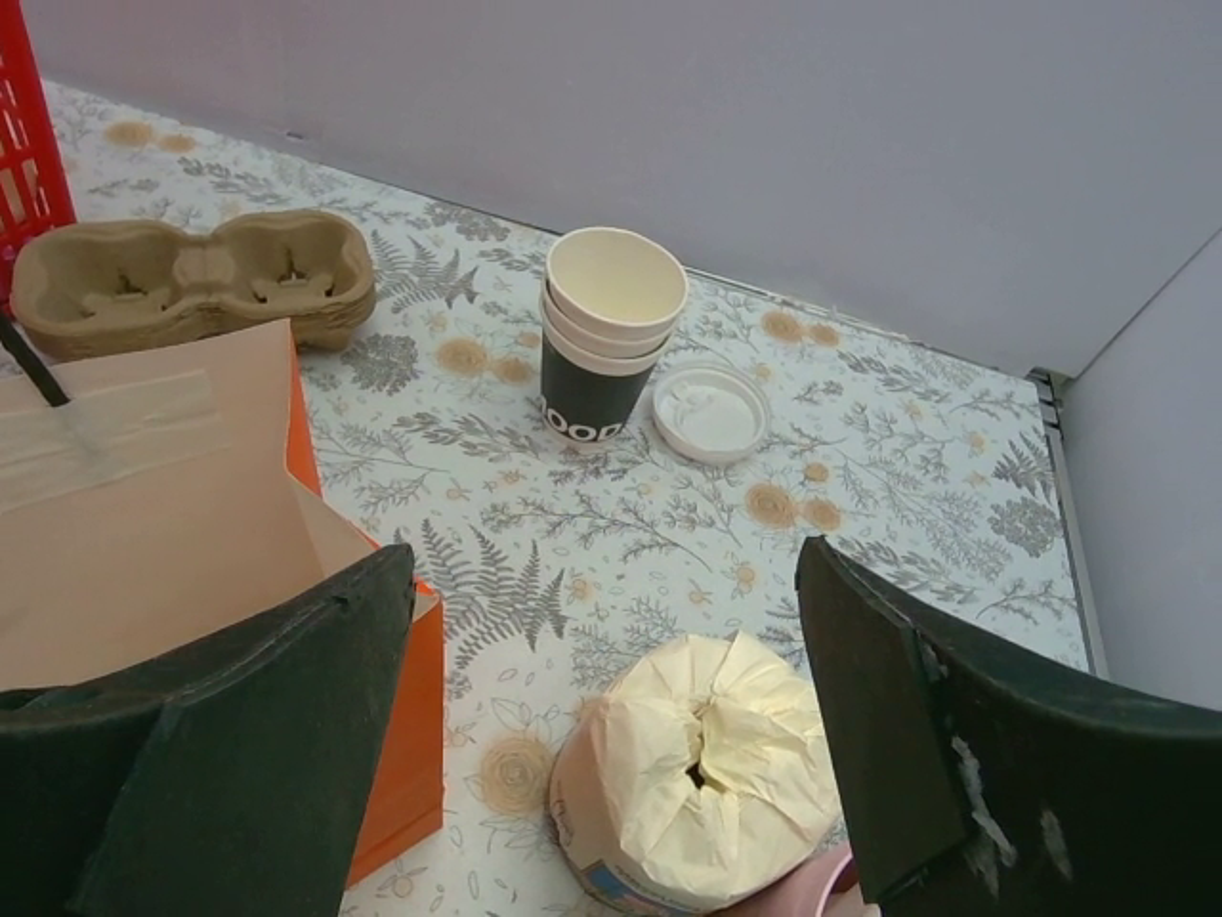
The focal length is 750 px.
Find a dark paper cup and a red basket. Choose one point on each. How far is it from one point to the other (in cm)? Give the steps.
Dark paper cup: pixel (592, 392), depth ≈ 49.4 cm
Red basket: pixel (35, 205), depth ≈ 48.5 cm
Offset in the image plane ≈ 38.5 cm
Depth offset = 49.4 - 48.5 = 0.9 cm
Straight-line distance = √(offset in the image plane² + depth offset²) = √(38.5² + 0.9²) = 38.5 cm
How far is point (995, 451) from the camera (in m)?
0.64
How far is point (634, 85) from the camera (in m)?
0.61
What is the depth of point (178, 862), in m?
0.07
